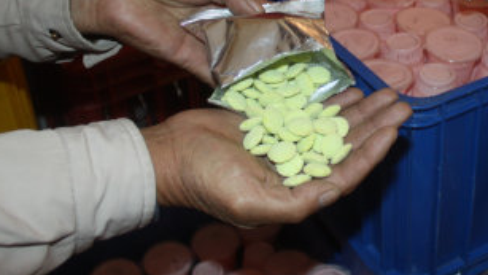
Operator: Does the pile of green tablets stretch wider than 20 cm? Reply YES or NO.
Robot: NO
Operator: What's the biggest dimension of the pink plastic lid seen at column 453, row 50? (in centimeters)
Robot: 6.0 cm
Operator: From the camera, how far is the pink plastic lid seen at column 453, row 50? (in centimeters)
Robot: 108.6 cm
